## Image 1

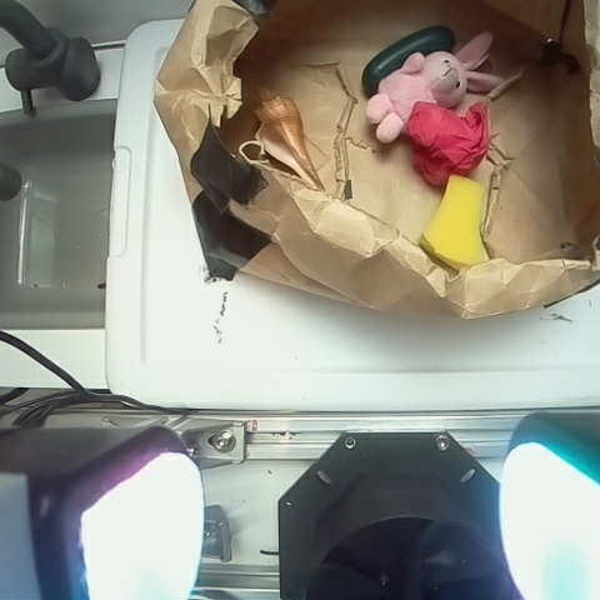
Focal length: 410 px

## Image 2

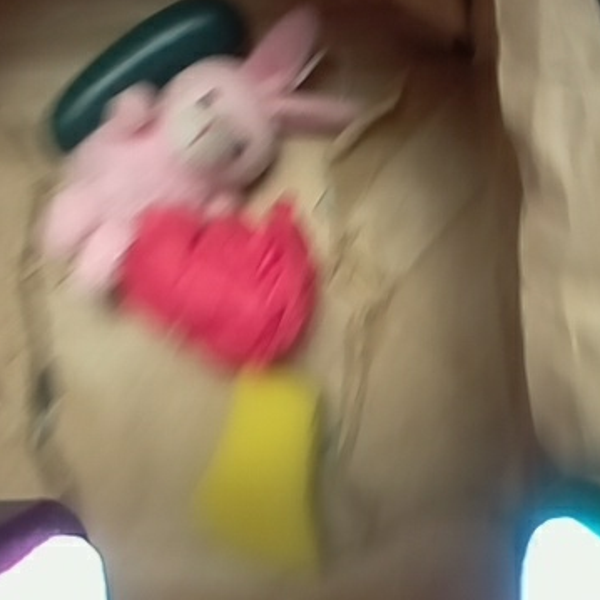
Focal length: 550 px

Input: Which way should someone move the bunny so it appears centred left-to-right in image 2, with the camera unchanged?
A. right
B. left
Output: A
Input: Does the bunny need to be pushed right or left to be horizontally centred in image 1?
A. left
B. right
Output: A
